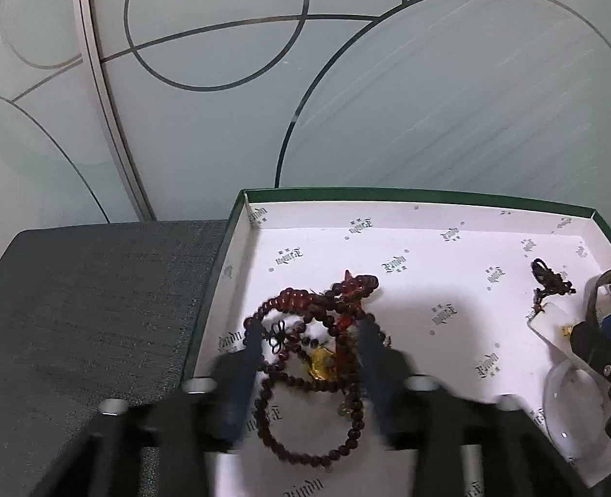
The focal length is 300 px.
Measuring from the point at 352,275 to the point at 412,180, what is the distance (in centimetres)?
12.7

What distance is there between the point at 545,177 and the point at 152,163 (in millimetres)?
406

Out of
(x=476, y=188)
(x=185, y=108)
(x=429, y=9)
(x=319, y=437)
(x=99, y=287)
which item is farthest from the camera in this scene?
(x=476, y=188)

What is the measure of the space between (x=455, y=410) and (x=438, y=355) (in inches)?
3.59

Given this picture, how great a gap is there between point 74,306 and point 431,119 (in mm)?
325

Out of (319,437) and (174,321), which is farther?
(174,321)

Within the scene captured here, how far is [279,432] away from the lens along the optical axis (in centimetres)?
12.5

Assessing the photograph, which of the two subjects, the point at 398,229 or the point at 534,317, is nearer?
the point at 534,317

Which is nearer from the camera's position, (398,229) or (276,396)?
(276,396)

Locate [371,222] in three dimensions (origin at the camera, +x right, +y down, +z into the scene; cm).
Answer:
(4.9, -1.9, 21.8)

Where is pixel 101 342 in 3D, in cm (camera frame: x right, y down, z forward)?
(-13.8, 6.2, 16.0)

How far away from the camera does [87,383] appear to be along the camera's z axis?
0.454 feet

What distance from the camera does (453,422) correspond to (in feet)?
0.20

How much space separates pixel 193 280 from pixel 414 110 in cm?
21.3

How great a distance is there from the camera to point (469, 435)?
2.41 inches

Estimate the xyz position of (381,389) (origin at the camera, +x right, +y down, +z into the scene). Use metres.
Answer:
(0.022, 0.041, 0.079)

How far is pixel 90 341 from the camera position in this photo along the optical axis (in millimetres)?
160

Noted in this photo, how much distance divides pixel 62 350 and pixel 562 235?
0.43m

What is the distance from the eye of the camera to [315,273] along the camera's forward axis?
0.20 metres

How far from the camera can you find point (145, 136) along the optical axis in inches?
9.43

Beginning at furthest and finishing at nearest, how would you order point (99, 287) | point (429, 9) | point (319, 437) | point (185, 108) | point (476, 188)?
1. point (476, 188)
2. point (185, 108)
3. point (99, 287)
4. point (429, 9)
5. point (319, 437)

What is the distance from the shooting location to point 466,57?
173 mm

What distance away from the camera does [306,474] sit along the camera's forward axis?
11.0 centimetres
